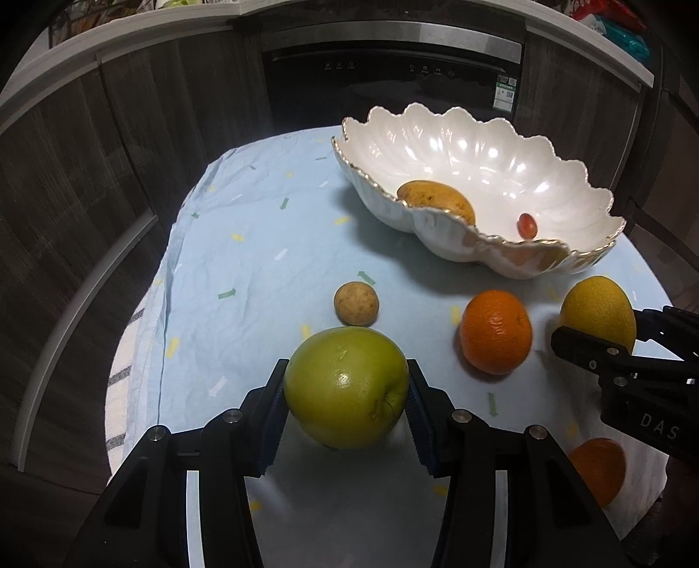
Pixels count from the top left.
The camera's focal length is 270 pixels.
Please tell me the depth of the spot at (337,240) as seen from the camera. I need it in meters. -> around 0.211 m
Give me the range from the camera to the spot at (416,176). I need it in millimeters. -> around 263 mm
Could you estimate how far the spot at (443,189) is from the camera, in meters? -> around 0.180 m
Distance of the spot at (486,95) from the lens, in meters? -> around 0.381 m
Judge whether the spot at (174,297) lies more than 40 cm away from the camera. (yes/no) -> no
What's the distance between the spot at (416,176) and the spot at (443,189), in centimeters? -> around 9.8 cm
